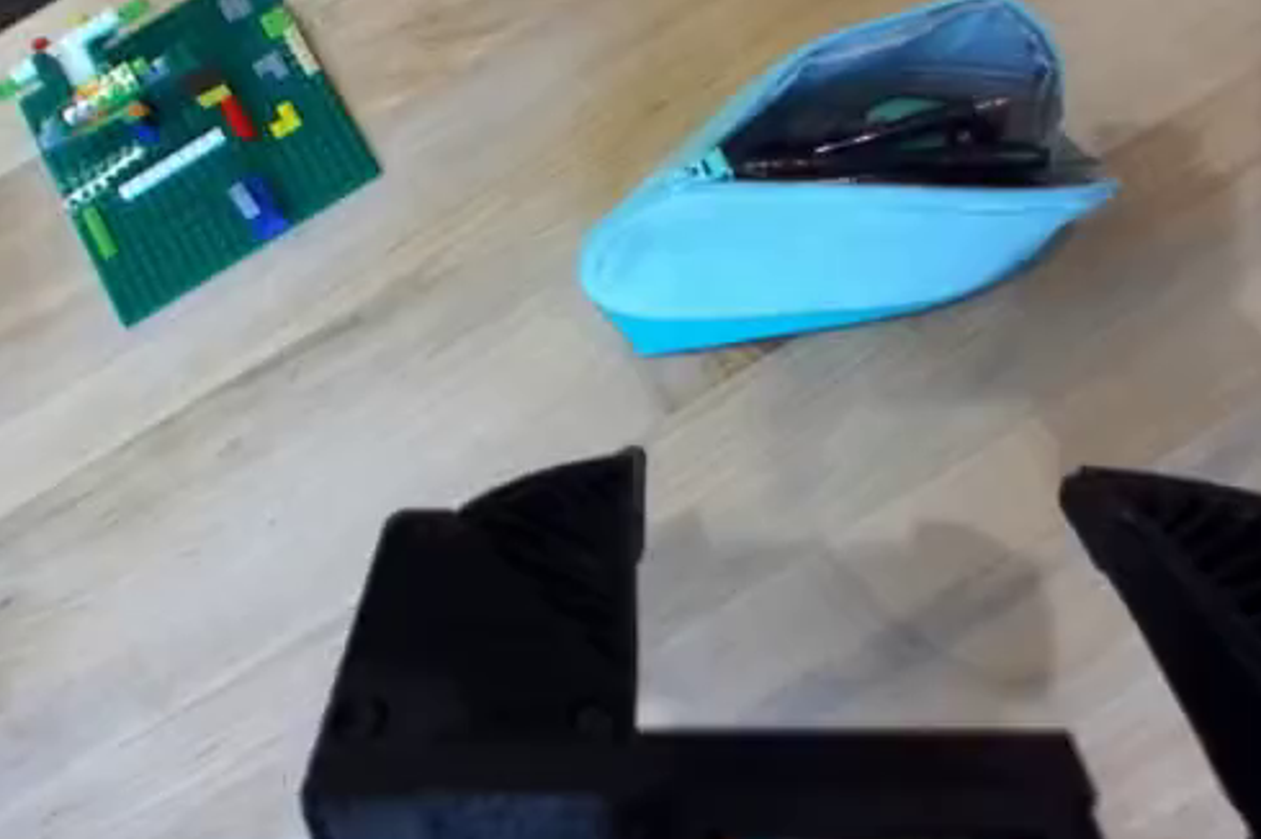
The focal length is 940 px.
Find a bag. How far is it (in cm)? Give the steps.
Pixel: (799, 230)
Edges: (596, 302), (1058, 93)
Size in the image = √((1058 - 596)² + (302 - 93)²) = 507 px
Real size ≈ 22.6 cm
Distance = focal length · real size / size in the image = 940 · 22.6 / 507 = 41.9 cm
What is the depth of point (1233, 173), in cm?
45.6
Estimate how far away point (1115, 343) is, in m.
0.445
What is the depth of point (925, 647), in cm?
42.7
